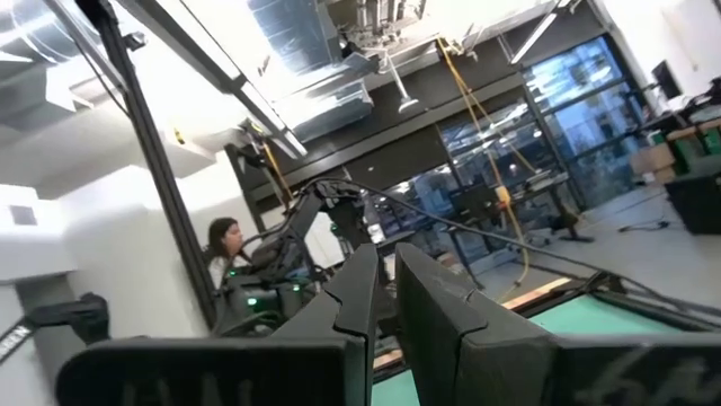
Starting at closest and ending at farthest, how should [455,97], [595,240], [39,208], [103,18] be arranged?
[103,18]
[39,208]
[595,240]
[455,97]

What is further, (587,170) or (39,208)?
(587,170)

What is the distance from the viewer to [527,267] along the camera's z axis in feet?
12.240

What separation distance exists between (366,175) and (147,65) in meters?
2.674

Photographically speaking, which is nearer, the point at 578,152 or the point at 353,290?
the point at 353,290

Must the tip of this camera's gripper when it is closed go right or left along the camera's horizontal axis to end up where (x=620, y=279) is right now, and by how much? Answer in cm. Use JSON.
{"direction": "right", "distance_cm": 50.1}

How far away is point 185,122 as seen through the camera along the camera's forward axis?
11.329 feet

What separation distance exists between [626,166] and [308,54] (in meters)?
4.041

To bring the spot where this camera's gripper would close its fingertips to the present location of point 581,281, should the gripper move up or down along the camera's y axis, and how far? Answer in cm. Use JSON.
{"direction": "down", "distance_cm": 15.0}

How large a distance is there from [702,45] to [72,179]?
6045mm

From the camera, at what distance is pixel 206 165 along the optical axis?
12.487 feet

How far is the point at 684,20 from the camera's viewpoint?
344.2 cm

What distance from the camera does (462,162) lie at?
4.561 metres

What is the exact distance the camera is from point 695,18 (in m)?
3.357

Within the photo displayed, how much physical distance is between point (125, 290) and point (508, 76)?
490.3 centimetres

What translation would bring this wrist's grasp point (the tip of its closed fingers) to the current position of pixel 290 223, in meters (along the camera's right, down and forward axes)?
(-0.121, 0.020, 0.481)

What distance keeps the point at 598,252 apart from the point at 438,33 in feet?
9.151

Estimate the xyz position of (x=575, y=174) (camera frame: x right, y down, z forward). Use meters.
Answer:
(2.682, -0.319, 4.504)

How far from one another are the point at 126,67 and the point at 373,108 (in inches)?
158.19

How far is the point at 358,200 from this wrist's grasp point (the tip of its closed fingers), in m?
0.661

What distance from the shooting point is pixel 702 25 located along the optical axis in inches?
130.75

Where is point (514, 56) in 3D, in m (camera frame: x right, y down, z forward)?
(1.981, -1.818, 4.630)

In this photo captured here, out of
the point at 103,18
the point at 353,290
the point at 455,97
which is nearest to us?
the point at 353,290

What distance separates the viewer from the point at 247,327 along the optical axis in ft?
1.605

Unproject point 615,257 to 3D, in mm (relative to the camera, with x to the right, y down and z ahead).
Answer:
(2203, 494, 3107)

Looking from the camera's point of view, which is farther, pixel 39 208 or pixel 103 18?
pixel 39 208

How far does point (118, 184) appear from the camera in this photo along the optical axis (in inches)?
136.95
